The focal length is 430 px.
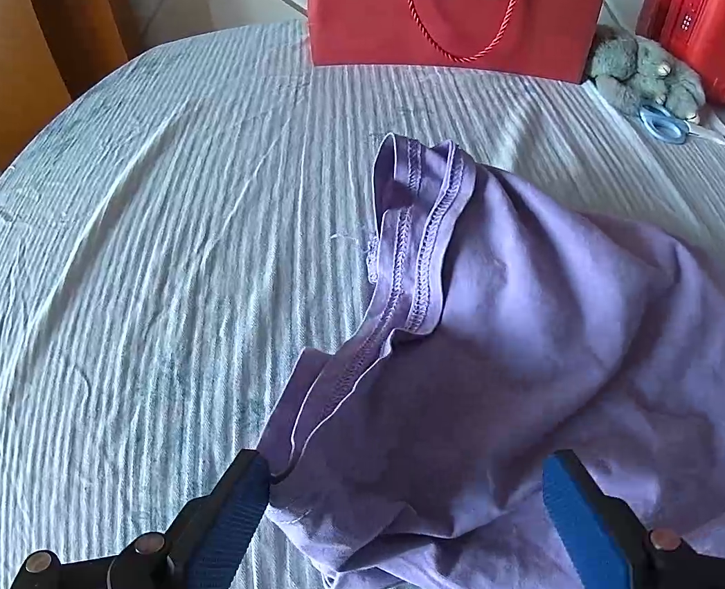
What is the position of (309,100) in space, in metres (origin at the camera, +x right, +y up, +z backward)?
(-0.050, 0.176, -0.356)

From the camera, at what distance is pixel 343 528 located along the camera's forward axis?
0.125 meters

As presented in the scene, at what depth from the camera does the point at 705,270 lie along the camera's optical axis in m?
0.181

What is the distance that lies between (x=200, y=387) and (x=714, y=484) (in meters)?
0.261

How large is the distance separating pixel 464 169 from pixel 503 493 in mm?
152

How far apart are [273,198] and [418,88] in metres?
0.180

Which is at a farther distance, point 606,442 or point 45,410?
point 45,410

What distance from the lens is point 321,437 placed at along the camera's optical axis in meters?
0.137

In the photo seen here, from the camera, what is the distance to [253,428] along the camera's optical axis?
19.6 cm

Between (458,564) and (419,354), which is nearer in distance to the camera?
(458,564)

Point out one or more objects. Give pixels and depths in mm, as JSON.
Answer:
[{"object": "red paper bag", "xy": [451, 4], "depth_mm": 314}, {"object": "grey plush toy", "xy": [645, 73], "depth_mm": 330}, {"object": "striped blue bedsheet", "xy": [133, 302], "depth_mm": 246}, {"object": "purple garment", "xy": [521, 371], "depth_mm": 167}]

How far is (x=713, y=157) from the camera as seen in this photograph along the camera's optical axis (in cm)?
31.0

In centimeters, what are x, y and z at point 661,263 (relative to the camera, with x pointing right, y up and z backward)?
(15.6, 2.1, -18.5)

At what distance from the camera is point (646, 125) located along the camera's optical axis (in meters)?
0.325

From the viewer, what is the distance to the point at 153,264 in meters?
0.261

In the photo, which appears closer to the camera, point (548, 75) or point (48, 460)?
point (48, 460)

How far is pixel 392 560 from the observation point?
12.8 cm

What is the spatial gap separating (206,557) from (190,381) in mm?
155
